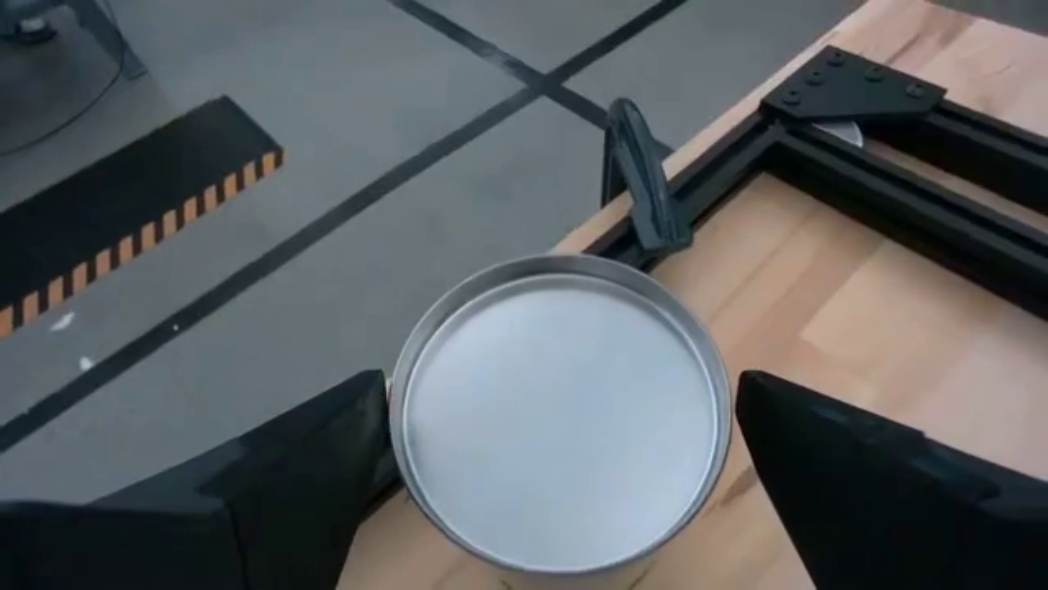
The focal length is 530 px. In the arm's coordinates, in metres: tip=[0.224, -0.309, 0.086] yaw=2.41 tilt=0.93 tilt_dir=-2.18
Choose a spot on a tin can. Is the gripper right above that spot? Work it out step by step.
Tin can: at (557, 408)
Going straight down, the gripper lands at: (571, 390)
Error right in the picture ≈ -0.002 m
Error up in the picture ≈ -0.003 m
Picture right, in the arm's axes = (cos(yaw), sin(yaw)) = (cos(2.41), sin(2.41)) = (-0.744, 0.668)
Picture up, in the arm's axes = (-sin(yaw), cos(yaw)) = (-0.668, -0.744)
Move = error right × picture right + error up × picture up = -0.002 × (-0.744, 0.668) + (-0.003) × (-0.668, -0.744) = (0.003, 0.001) m
Goal = tip + move = (0.224, -0.309) + (0.003, 0.001) = (0.227, -0.308) m
Distance to move = √(0.003² + 0.001²) = 0.003 m
Lined up (within 0.02 m)? 0.003 < 0.02, so yes
